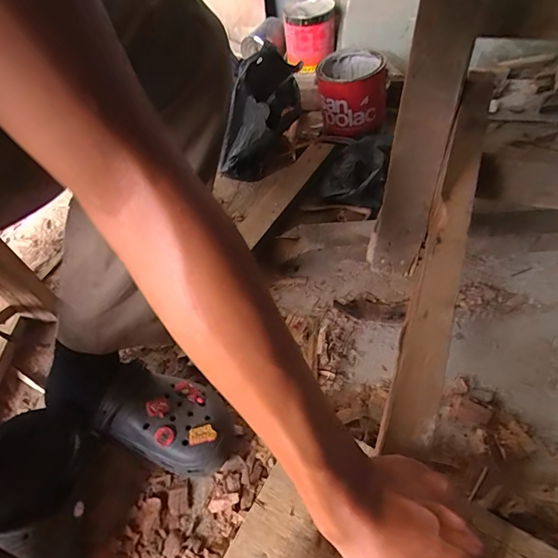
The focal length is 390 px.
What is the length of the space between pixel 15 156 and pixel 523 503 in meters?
0.665

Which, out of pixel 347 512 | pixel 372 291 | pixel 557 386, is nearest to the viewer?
pixel 347 512

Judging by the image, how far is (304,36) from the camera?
1.098 meters

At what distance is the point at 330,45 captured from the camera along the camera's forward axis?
3.682 feet

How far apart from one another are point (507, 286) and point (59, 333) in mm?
651

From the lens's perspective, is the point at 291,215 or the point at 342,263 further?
the point at 291,215

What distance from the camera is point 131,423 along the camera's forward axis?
0.458 metres

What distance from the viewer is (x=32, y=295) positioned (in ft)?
1.956

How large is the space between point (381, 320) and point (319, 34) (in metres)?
0.904

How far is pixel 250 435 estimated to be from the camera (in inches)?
19.91

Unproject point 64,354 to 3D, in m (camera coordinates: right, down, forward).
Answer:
(-0.274, 0.096, 0.495)

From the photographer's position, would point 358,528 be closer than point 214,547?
Yes

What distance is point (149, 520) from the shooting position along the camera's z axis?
0.449 metres

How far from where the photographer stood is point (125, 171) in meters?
0.206

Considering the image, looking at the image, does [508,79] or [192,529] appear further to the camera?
[508,79]

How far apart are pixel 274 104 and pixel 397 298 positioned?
1.431ft

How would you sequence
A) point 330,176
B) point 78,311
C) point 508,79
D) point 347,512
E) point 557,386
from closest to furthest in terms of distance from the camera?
1. point 347,512
2. point 78,311
3. point 557,386
4. point 330,176
5. point 508,79

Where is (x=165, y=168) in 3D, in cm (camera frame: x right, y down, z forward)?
(-6.3, -6.2, 21.7)

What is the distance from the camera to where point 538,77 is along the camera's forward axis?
1.087m

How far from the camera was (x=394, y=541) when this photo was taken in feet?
0.791

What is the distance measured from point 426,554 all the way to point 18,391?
0.583 meters

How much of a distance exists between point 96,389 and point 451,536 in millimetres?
413

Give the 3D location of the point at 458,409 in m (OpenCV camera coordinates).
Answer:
(0.234, 0.171, 0.506)
